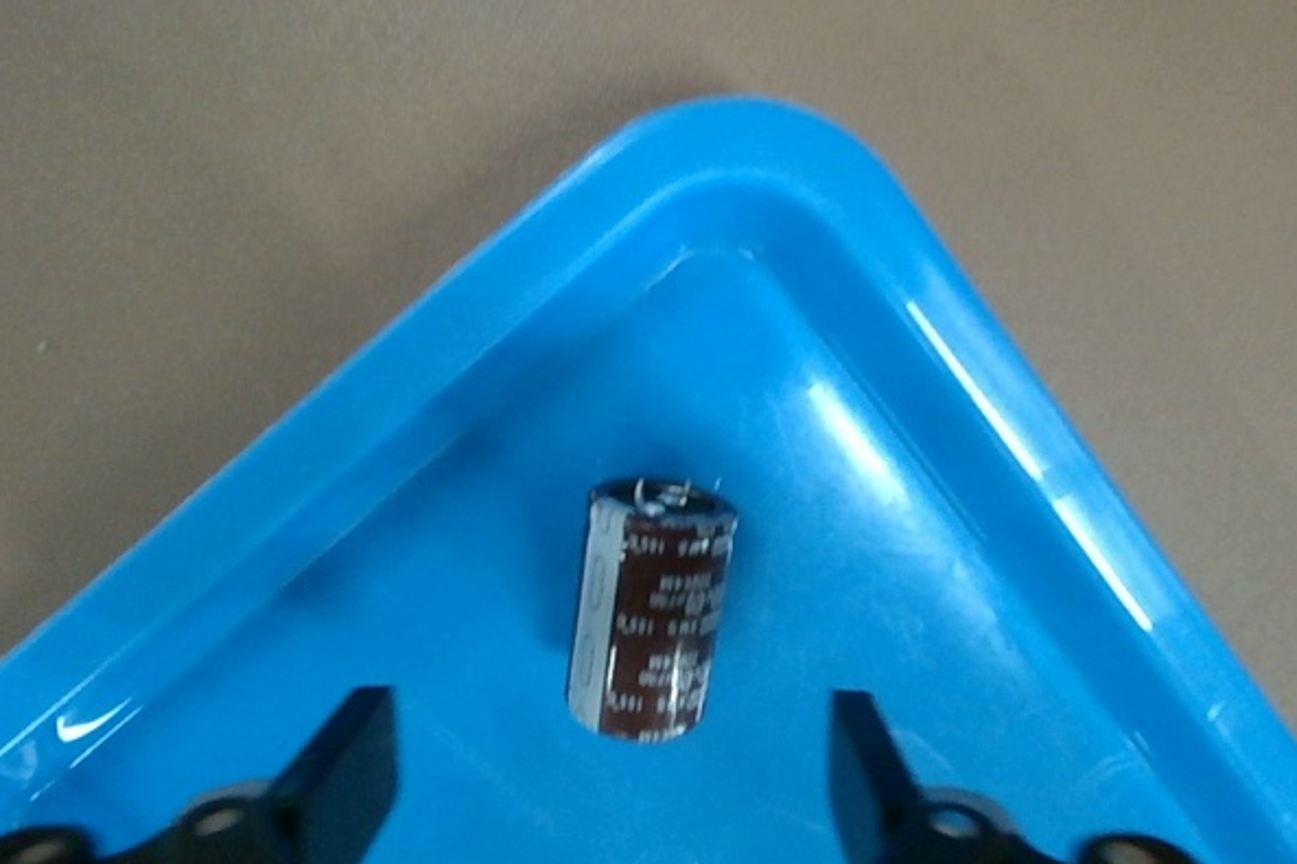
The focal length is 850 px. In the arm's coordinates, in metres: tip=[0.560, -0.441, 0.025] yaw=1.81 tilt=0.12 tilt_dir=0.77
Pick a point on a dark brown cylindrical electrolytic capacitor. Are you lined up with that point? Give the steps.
Dark brown cylindrical electrolytic capacitor: at (652, 609)
Where the gripper would land: (612, 744)
Gap right in the image ≈ 0.008 m
Gap up in the image ≈ 0.028 m
Image right, in the arm's axes = (cos(yaw), sin(yaw)) = (cos(1.81), sin(1.81)) = (-0.237, 0.972)
Image up, in the arm's axes = (-sin(yaw), cos(yaw)) = (-0.972, -0.237)
Move = gap right × image right + gap up × image up = 0.008 × (-0.237, 0.972) + 0.028 × (-0.972, -0.237) = (-0.029, 0.001) m
New position = tip + move = (0.560, -0.441) + (-0.029, 0.001) = (0.531, -0.440) m
Length of the move = √((-0.029)² + 0.001²) = 0.029 m
Lined up (within 0.02 m)? 0.029 ≥ 0.02, so no
